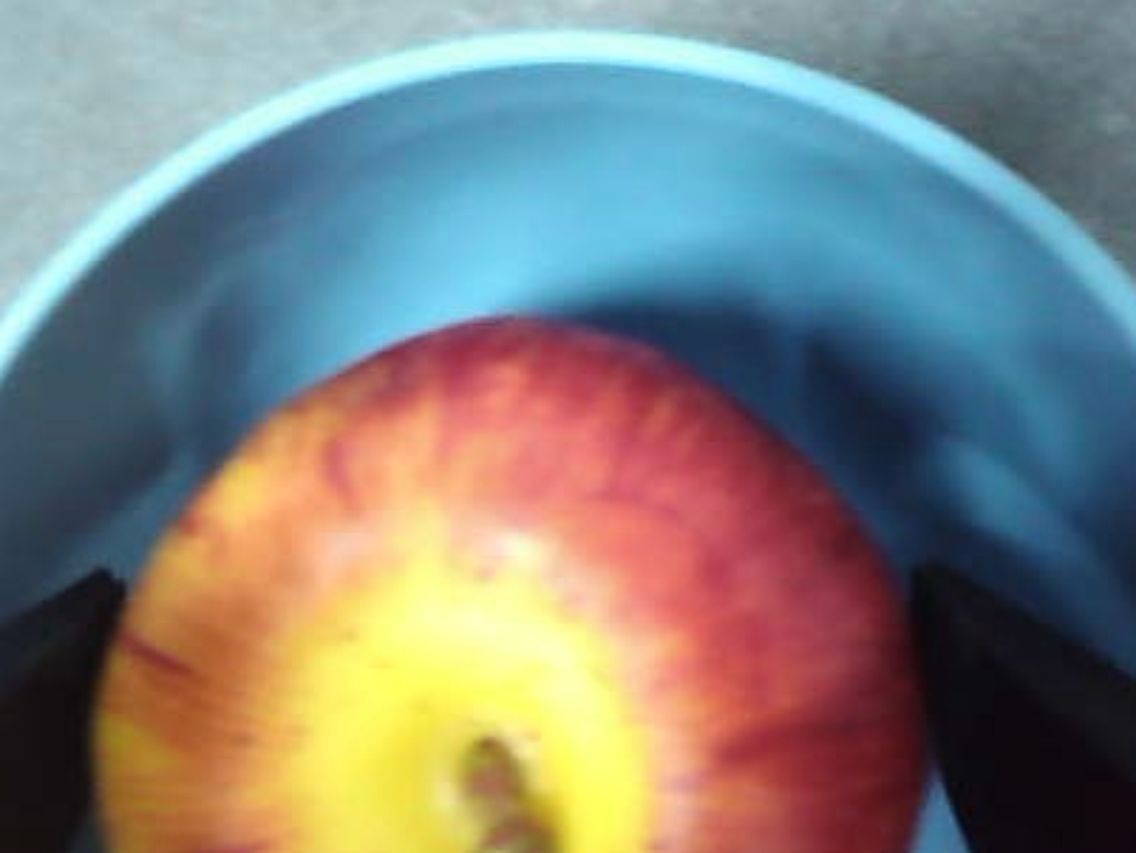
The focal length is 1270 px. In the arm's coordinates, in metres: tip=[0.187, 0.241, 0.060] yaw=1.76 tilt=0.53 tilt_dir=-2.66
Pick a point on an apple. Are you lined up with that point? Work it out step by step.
Apple: at (511, 661)
Going straight down, the gripper lands at: (528, 609)
Gap right in the image ≈ 0.003 m
Gap up in the image ≈ -0.002 m
Image right, in the arm's axes = (cos(yaw), sin(yaw)) = (cos(1.76), sin(1.76)) = (-0.188, 0.982)
Image up, in the arm's axes = (-sin(yaw), cos(yaw)) = (-0.982, -0.188)
Move = gap right · image right + gap up · image up = 0.003 · (-0.188, 0.982) + (-0.002) · (-0.982, -0.188) = (0.001, 0.003) m
New position = tip + move = (0.187, 0.241) + (0.001, 0.003) = (0.188, 0.244) m
Distance to move = √(0.001² + 0.003²) = 0.003 m
Lined up (within 0.02 m)? 0.003 < 0.02, so yes
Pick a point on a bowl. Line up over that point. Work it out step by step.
Bowl: at (525, 165)
Going straight down, the gripper lands at: (528, 609)
Gap right in the image ≈ -0.001 m
Gap up in the image ≈ 0.044 m
Image right, in the arm's axes = (cos(yaw), sin(yaw)) = (cos(1.76), sin(1.76)) = (-0.188, 0.982)
Image up, in the arm's axes = (-sin(yaw), cos(yaw)) = (-0.982, -0.188)
Move = gap right · image right + gap up · image up = -0.001 · (-0.188, 0.982) + 0.044 · (-0.982, -0.188) = (-0.043, -0.009) m
New position = tip + move = (0.187, 0.241) + (-0.043, -0.009) = (0.144, 0.232) m
Distance to move = √((-0.043)² + (-0.009)²) = 0.044 m
Lined up to begin with (within 0.02 m)? 0.044 ≥ 0.02, so no
